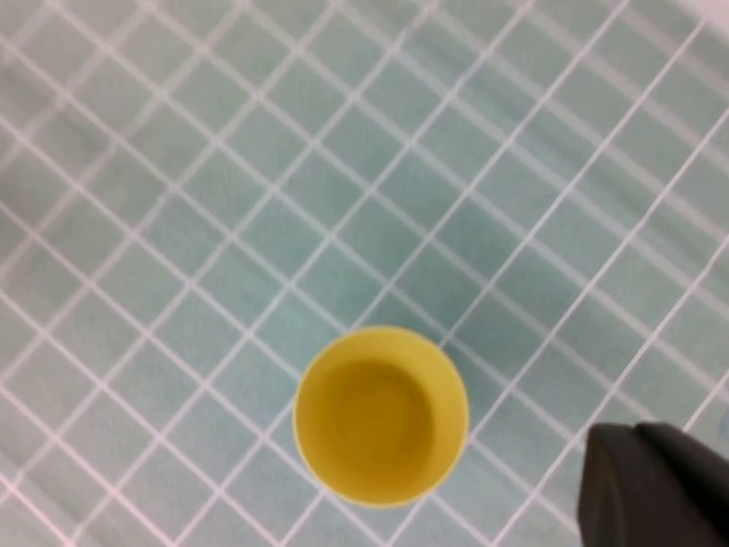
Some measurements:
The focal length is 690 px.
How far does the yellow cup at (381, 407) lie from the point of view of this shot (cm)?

39.6

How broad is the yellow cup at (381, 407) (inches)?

3.2

